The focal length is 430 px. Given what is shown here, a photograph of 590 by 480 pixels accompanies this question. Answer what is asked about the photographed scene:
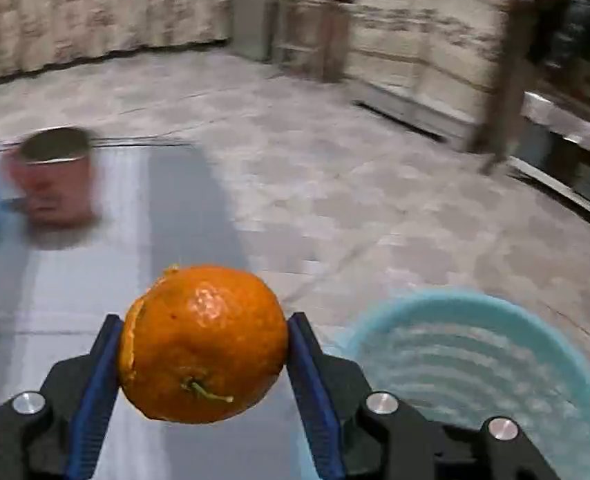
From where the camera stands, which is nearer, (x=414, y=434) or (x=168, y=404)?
(x=414, y=434)

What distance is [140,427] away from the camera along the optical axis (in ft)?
0.695

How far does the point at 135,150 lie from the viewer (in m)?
0.454

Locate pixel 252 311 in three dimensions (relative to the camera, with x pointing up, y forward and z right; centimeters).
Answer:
(-1.9, 11.1, -1.1)

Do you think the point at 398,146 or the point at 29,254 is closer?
the point at 29,254

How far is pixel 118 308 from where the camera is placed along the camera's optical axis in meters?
0.278

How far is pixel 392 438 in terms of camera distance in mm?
70

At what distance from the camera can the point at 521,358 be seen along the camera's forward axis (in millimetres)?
320

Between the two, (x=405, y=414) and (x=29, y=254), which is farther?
(x=29, y=254)

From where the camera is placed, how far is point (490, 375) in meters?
0.341

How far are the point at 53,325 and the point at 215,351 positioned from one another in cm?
20.9

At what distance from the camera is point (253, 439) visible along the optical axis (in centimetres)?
22.3

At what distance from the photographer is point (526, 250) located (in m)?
1.357

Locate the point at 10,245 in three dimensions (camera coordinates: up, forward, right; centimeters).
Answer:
(-0.8, 30.0, -23.7)

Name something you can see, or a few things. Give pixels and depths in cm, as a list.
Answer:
- light blue basket [499,380]: 33.6 cm

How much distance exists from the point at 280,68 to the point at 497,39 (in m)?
1.444

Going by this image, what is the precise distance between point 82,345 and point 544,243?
1603 mm

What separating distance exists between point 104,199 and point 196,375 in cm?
32.3
